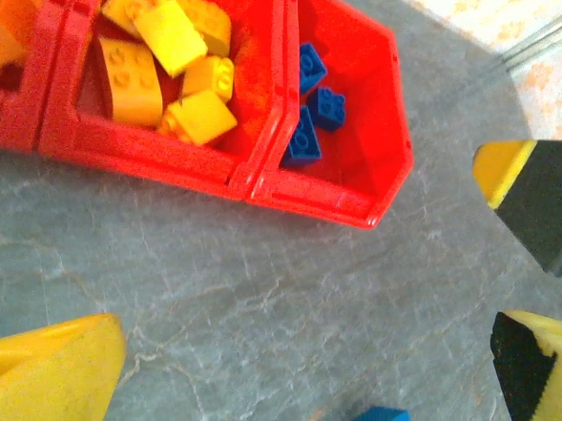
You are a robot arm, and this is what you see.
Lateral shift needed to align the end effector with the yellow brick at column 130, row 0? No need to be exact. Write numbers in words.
Left: twelve centimetres
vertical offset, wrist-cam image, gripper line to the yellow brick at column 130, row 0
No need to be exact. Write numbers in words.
Up: eight centimetres
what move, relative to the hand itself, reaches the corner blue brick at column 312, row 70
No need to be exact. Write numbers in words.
Right: zero centimetres, up: three centimetres and forward: twenty-eight centimetres
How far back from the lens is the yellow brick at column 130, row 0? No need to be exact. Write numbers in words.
Twenty-six centimetres
